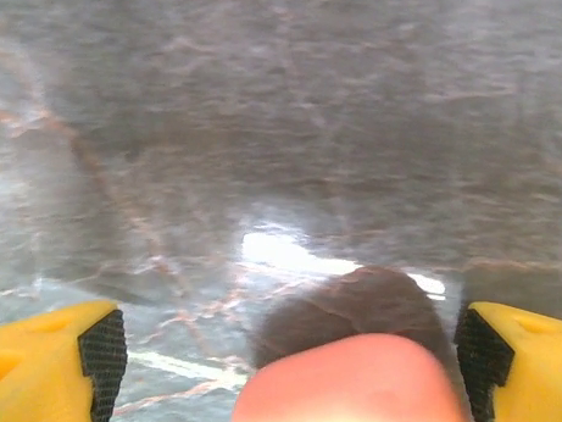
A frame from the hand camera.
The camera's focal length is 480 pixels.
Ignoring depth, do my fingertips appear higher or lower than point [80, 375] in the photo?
higher
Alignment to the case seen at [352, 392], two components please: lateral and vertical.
0.4 inches to the right; 0.1 inches down
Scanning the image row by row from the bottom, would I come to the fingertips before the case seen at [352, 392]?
no
